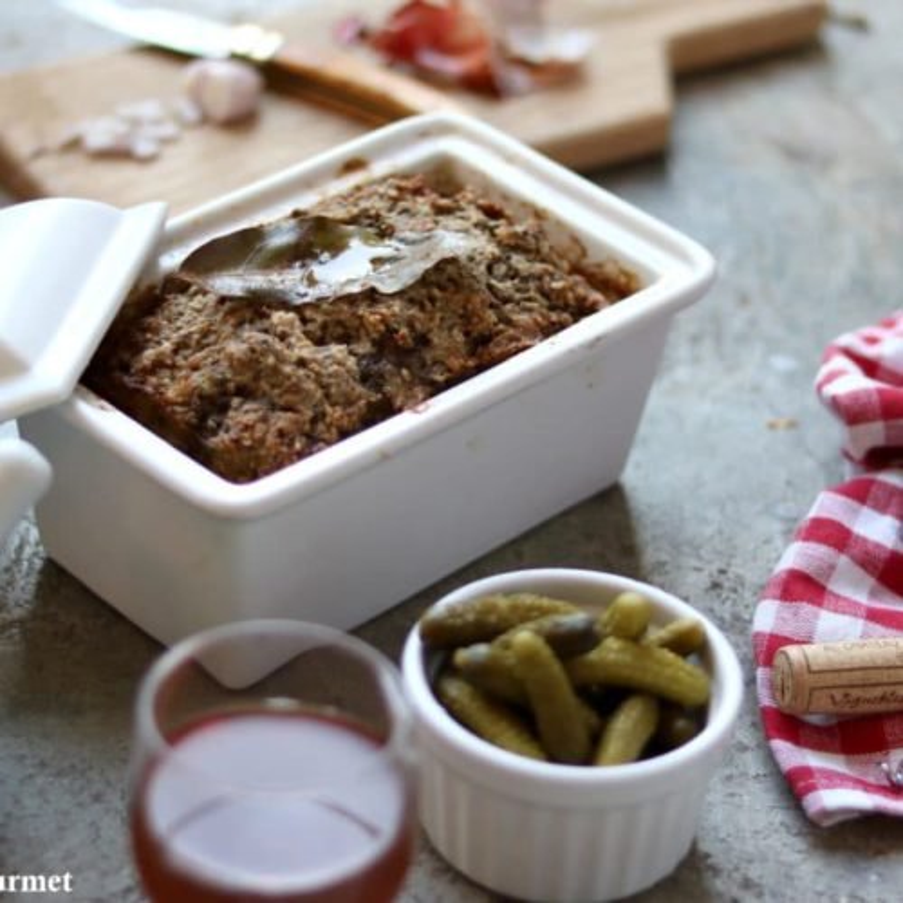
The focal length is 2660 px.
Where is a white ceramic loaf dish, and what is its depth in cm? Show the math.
Pixel: (389, 466)
Opposite edges: (91, 586), (703, 250)
Size in pixels = sqrt((703 - 91)^2 + (586 - 250)^2) = 698 px
Real size ≈ 18.4 cm
Depth = focal length * real size / size in pixels = 2660 * 18.4 / 698 = 70.1 cm
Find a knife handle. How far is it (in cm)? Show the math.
Pixel: (356, 83)
Opposite edges: (268, 58), (459, 111)
Size in pixels = sqrt((459 - 268)^2 + (111 - 58)^2) = 198 px
Real size ≈ 6.8 cm
Depth = focal length * real size / size in pixels = 2660 * 6.8 / 198 = 91.4 cm
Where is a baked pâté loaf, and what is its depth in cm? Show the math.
Pixel: (344, 344)
Opposite edges: (105, 398), (614, 262)
Size in pixels = sqrt((614 - 105)^2 + (398 - 262)^2) = 527 px
Real size ≈ 13.9 cm
Depth = focal length * real size / size in pixels = 2660 * 13.9 / 527 = 70.2 cm
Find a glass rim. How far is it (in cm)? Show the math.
Pixel: (250, 625)
Opposite edges: (141, 679), (401, 679)
Size in pixels = 401 - 141 = 260 px
Real size ≈ 5.7 cm
Depth = focal length * real size / size in pixels = 2660 * 5.7 / 260 = 58.3 cm
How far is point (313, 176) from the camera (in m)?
0.77
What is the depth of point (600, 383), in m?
0.73
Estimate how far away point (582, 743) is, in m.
0.62
